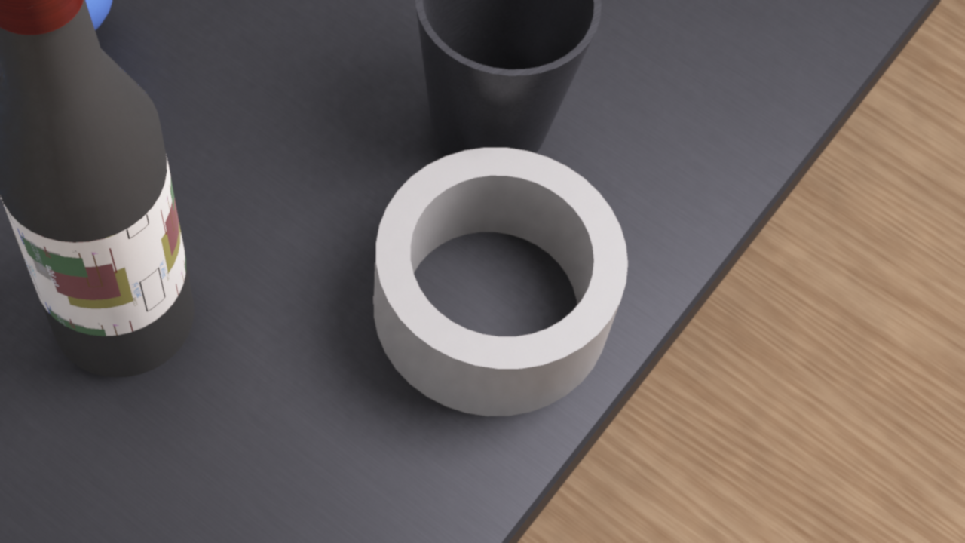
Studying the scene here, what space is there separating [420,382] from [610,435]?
0.787 m

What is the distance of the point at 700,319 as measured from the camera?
145.9cm

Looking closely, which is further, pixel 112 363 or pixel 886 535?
pixel 886 535

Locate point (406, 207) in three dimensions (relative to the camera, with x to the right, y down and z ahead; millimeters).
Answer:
(-32, -27, 620)

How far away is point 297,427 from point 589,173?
0.183 meters

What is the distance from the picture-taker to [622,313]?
659 mm

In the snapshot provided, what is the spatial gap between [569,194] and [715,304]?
2.832ft

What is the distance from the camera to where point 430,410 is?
24.78 inches

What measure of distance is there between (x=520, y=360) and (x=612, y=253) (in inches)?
2.51

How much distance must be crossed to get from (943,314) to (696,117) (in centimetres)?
85.8

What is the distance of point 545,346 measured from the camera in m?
0.595

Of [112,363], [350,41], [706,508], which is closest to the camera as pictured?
[112,363]

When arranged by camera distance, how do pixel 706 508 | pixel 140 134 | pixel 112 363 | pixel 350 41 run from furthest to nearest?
1. pixel 706 508
2. pixel 350 41
3. pixel 112 363
4. pixel 140 134

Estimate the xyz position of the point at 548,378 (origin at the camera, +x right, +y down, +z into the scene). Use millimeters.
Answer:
(27, 44, 607)

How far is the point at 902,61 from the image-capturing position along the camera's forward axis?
5.356ft

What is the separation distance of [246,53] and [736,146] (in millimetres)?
237

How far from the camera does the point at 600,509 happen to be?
4.452 ft

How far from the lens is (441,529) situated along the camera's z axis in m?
0.605

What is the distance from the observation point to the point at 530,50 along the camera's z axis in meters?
0.689

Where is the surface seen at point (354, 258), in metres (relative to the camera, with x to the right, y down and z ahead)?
(-0.057, -0.006, 0.661)

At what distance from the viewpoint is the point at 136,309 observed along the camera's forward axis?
578mm
